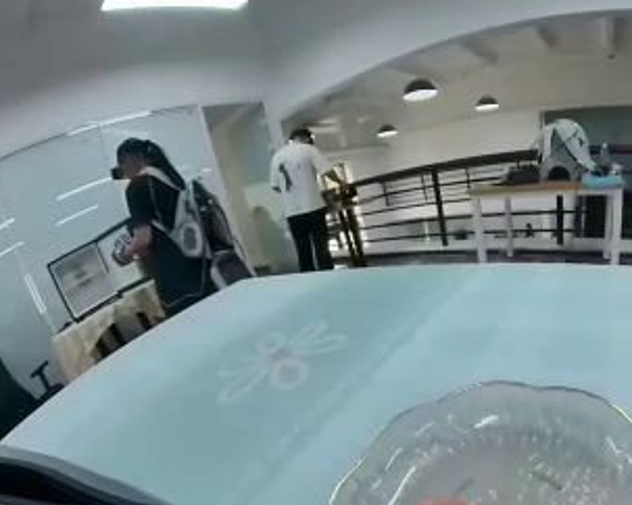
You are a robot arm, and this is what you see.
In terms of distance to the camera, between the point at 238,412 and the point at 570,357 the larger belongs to the point at 238,412.
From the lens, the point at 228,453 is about 8.8 inches away.
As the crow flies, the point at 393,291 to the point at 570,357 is 10.9 inches.
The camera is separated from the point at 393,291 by 17.1 inches.
